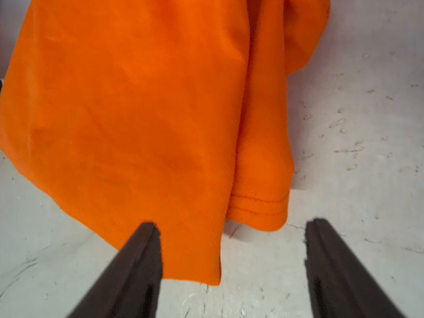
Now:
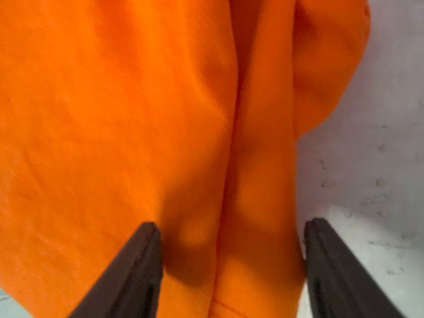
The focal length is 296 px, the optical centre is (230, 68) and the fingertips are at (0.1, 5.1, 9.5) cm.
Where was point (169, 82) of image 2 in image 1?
[207, 43]
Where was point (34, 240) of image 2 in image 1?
[95, 169]
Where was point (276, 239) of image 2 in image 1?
[275, 146]
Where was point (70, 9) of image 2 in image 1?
[134, 1]
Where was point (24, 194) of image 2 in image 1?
[86, 137]
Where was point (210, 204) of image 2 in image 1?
[234, 118]
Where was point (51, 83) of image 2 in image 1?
[111, 55]
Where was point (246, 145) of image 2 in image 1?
[256, 81]
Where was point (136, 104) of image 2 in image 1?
[178, 64]
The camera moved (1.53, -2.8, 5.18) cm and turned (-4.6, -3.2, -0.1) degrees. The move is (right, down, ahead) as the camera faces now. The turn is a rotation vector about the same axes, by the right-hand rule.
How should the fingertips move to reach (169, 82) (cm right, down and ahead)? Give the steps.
Same point in image 1: (207, 43)
Lens distortion: small
Corrected for the turn = (207, 43) rotated by (4.6, 3.2, 0.1) degrees = (224, 19)
Parallax in y = 19 - 82 = -63 px
Pixels from centre = 19 - 68 = -49 px
Depth = (focal length × move down - pixels from centre × move ahead) / parallax = (296 × (-2.8) - (-49) × 5.18) / (-63) = (-828.8 - (-253.82)) / (-63) = -574.98 / (-63) = 9.1 cm
Right of the camera = (x - centre x) × depth / focal length = (169 - 230) × 9.1 / 296 = -1.9 cm
Down from the camera = (y - centre y) × depth / focal length = (82 - 68) × 9.1 / 296 = 0.4 cm
From the fingertips = (right, down, depth) - fingertips = (-1.9, 0.4, 9.1) - (0.1, 5.1, 9.5) = (-2.0, -4.7, -0.4) cm
If I closed now, would that point be between the fingertips? no
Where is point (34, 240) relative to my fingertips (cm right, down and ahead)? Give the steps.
Same point in image 1: (95, 169)
Lens distortion: small
Corrected for the turn = (95, 169) rotated by (4.6, 3.2, 0.1) degrees = (117, 141)
Parallax in y = 141 - 240 = -99 px
Pixels from centre = 141 - 68 = 73 px
Depth = (focal length × move down - pixels from centre × move ahead) / parallax = (296 × (-2.8) - 73 × 5.18) / (-99) = (-828.8 - 378.14) / (-99) = -1206.94 / (-99) = 12.2 cm
Right of the camera ≈ -8.1 cm
Down from the camera ≈ 6.7 cm
From the fingertips = (right, down, depth) - fingertips = (-8.1, 6.7, 12.2) - (0.1, 5.1, 9.5) = (-8.2, 1.6, 2.7) cm
If I closed now, would that point be between the fingertips? no
